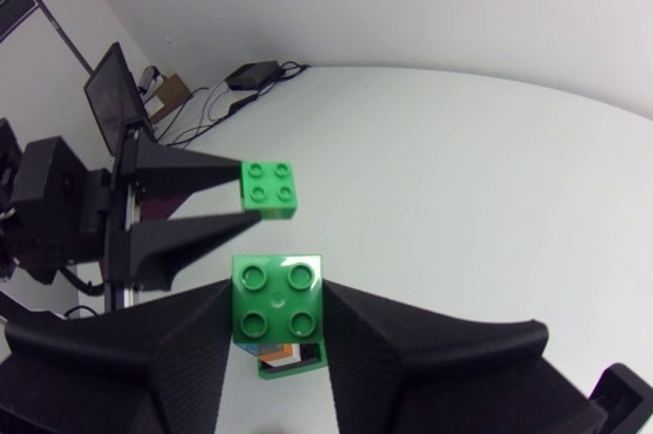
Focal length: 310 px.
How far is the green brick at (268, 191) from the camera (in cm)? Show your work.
Actual span ≈ 3.5 cm
Endpoints: (268, 162), (268, 217)
Apparent span = 217 - 162 = 55 px
Depth = focal length · actual span / apparent span = 310 · 3.5 / 55 = 19.7 cm
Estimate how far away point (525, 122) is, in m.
0.382
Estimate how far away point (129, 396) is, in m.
0.034
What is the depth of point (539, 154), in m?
0.335
